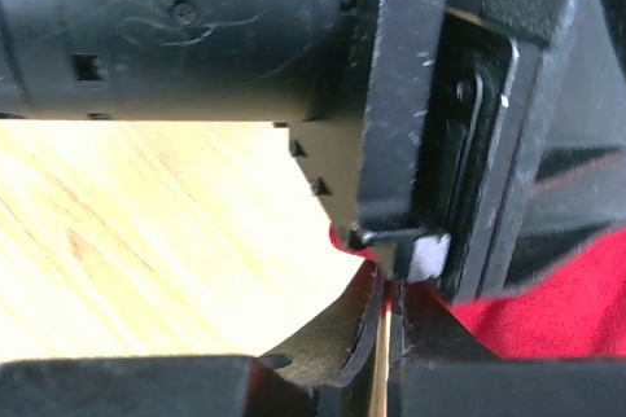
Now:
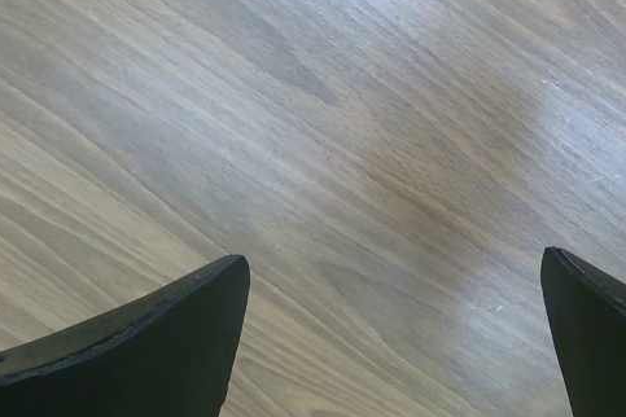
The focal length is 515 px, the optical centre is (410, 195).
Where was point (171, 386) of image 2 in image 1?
on the gripper
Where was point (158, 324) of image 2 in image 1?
on the gripper
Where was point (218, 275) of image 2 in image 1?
on the gripper
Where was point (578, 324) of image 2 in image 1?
on the gripper
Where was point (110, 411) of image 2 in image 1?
on the gripper
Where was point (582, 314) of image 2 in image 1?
on the gripper
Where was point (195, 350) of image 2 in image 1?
on the gripper
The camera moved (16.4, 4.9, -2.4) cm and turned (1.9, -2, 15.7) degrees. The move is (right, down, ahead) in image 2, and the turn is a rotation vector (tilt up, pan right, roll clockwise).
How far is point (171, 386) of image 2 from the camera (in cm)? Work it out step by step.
Same point in image 1: it moves with the camera, so can't triangulate
Depth: about 10.2 cm
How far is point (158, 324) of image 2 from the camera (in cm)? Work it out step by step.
Same point in image 1: it moves with the camera, so can't triangulate
Depth: about 9.7 cm
